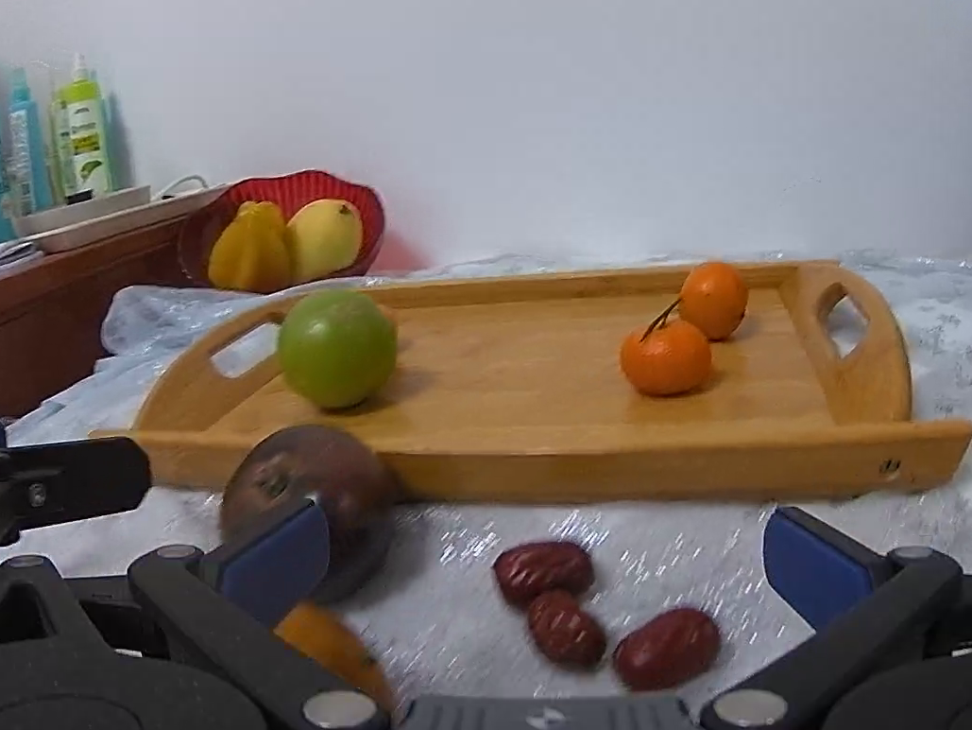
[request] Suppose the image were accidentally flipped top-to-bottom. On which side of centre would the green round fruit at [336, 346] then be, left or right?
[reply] left
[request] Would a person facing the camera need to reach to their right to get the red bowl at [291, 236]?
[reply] yes
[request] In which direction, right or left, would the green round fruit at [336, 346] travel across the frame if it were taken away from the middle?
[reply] left
